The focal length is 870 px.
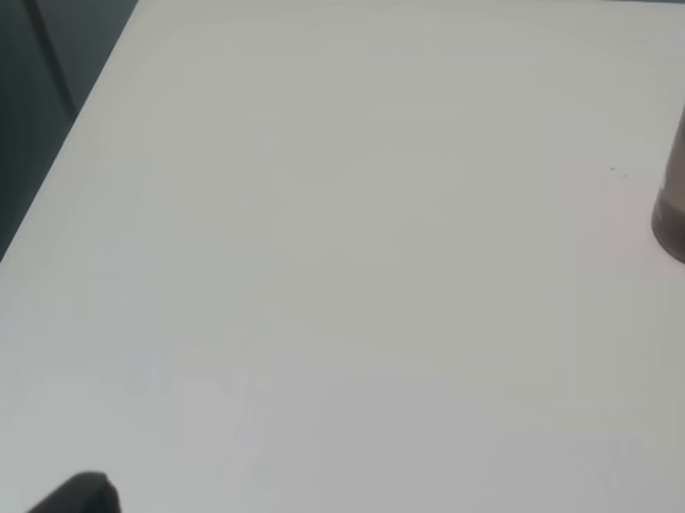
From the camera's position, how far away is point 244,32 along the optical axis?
644 mm

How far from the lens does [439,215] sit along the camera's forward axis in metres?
0.514

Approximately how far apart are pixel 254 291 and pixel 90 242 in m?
0.104

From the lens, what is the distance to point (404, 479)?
0.401 m

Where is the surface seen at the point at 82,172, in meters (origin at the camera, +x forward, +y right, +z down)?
(0.550, -0.160, -0.052)

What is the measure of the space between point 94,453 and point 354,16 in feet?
1.244

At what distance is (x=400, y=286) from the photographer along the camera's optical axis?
1.572 feet

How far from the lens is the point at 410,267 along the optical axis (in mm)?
488

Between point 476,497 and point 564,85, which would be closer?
point 476,497

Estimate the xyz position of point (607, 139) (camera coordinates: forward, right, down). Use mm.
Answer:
(552, 167, -74)

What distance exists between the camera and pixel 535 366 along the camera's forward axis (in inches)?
17.34

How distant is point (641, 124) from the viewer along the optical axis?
0.559m

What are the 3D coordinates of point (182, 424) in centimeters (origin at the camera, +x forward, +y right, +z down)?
(42.6, -7.7, 8.1)

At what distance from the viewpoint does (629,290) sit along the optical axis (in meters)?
0.470

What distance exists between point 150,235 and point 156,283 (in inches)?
1.47

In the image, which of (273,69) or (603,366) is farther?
(273,69)

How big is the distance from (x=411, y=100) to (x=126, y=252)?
0.214 m

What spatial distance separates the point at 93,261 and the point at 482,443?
24.0cm

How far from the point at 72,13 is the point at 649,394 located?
0.697 m

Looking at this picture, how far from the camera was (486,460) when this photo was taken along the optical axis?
0.406m
